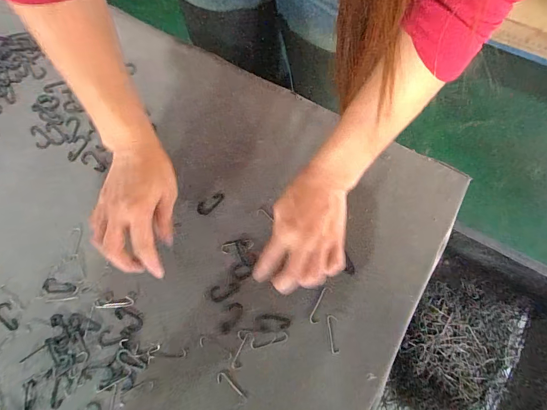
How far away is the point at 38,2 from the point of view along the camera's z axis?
10.54 inches

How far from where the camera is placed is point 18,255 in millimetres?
439

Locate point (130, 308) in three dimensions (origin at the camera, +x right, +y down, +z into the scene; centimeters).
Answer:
(-16.5, 12.2, 40.5)

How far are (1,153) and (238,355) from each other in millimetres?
408

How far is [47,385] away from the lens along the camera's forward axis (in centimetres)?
39.9

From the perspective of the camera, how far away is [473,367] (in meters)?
0.435

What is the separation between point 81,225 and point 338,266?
12.76 inches

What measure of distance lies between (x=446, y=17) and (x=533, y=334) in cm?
51.9

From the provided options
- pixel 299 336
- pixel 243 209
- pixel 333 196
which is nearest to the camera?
pixel 333 196

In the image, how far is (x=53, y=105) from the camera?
18.96 inches

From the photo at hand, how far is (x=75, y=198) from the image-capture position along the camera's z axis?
448 mm

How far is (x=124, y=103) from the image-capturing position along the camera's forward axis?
328 millimetres

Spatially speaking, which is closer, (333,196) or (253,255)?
(333,196)

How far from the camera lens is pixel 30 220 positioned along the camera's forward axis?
453 mm

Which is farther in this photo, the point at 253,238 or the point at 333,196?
the point at 253,238

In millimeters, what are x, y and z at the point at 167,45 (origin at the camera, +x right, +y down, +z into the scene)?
(-144, -220, 472)

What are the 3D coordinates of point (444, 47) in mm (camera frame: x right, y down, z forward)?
(126, -116, 228)

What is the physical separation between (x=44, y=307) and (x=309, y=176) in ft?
1.144

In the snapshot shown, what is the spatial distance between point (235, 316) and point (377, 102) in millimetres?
282

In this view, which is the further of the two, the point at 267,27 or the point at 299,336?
the point at 267,27

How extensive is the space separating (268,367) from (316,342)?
2.41 inches

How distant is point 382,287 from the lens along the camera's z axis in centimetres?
37.7

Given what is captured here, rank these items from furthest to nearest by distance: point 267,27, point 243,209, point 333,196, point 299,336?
point 267,27, point 243,209, point 299,336, point 333,196
